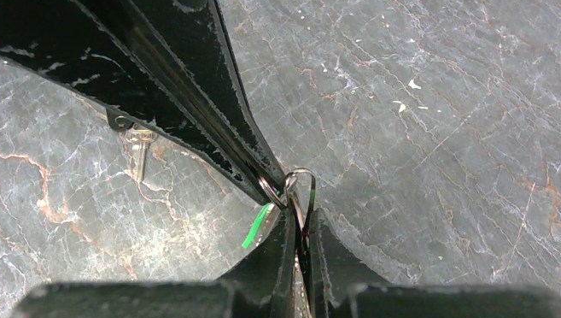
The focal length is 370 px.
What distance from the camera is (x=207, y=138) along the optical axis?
0.11 metres

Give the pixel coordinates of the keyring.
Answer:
(299, 182)

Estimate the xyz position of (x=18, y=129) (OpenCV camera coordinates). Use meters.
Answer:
(-0.210, -0.023, 0.312)

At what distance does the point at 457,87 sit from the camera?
0.30m

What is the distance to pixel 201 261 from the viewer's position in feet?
0.86

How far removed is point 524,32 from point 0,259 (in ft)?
1.51

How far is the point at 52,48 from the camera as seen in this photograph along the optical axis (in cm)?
7.5

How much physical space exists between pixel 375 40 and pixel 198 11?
0.889 feet

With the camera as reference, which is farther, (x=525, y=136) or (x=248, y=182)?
(x=525, y=136)

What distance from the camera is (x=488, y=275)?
0.801 feet

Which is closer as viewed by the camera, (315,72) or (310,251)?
(310,251)

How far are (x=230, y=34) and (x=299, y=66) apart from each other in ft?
0.23

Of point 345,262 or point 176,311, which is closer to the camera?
point 176,311

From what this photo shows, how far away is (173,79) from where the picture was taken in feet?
0.31

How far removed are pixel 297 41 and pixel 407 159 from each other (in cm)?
14.2

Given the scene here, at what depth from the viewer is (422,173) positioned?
27.6 cm

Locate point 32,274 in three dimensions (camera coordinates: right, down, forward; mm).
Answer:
(-172, 81, 266)

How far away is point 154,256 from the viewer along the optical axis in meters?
0.27
